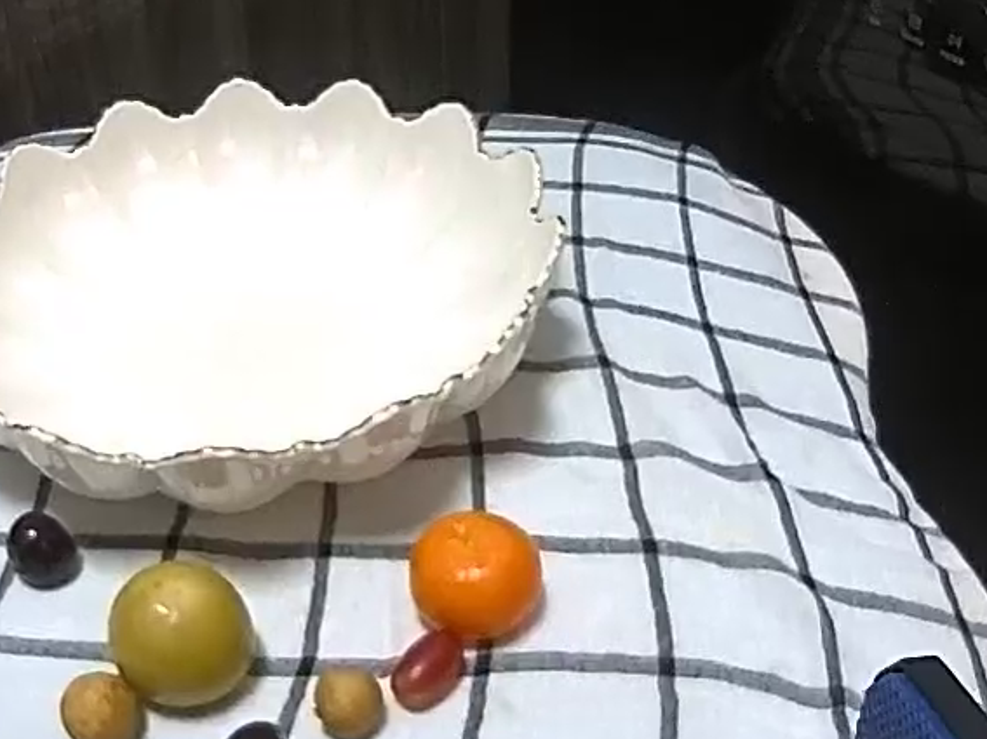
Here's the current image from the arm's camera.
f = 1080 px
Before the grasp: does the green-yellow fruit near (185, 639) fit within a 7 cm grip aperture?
Yes.
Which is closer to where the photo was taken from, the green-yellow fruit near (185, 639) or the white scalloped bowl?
The green-yellow fruit.
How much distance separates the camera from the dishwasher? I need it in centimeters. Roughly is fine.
About 49 cm.
